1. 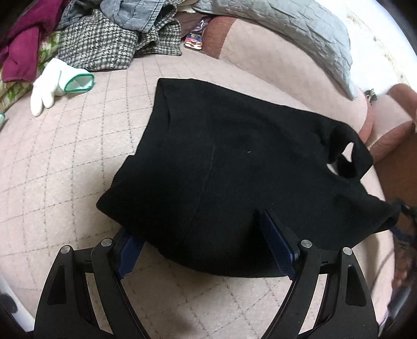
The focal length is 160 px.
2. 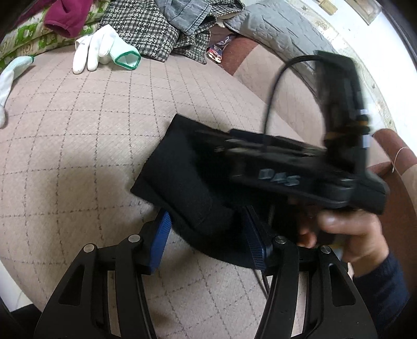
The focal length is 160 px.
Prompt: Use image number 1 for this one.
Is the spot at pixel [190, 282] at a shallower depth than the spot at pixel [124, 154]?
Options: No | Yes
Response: Yes

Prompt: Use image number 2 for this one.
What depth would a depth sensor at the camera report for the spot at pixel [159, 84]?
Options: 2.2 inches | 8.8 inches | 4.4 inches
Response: 8.8 inches

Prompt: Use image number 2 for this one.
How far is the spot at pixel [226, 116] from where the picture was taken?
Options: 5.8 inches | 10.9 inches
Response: 10.9 inches

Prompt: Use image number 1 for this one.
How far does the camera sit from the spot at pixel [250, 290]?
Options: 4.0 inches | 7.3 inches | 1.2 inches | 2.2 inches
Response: 4.0 inches

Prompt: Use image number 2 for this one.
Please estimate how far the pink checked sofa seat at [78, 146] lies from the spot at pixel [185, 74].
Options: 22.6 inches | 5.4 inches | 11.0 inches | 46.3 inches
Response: 11.0 inches

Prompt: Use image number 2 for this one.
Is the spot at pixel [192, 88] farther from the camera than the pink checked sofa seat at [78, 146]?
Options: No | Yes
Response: Yes

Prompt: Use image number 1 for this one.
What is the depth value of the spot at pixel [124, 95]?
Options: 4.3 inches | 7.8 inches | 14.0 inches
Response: 7.8 inches

